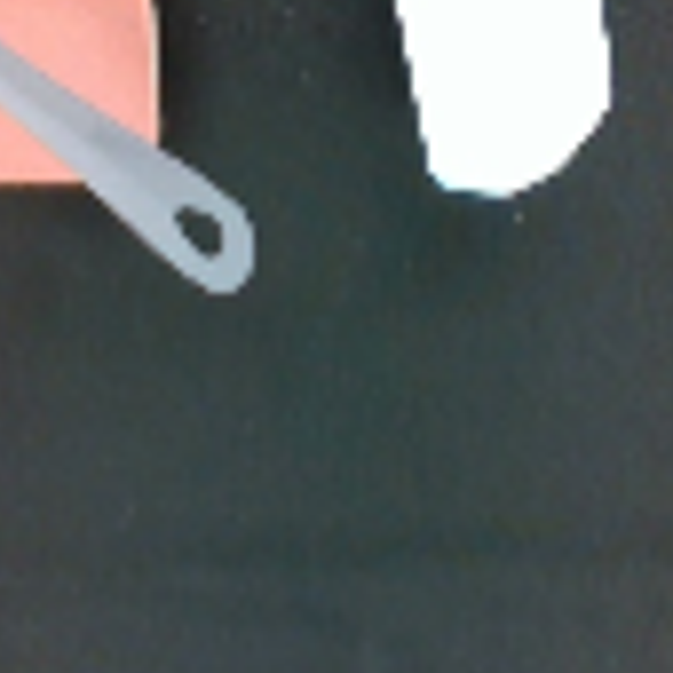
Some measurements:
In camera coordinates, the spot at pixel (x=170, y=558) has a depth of 36.9 cm.
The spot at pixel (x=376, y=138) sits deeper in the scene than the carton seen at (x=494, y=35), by 7.1 cm.
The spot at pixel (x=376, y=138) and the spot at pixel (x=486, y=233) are 4.7 cm apart.
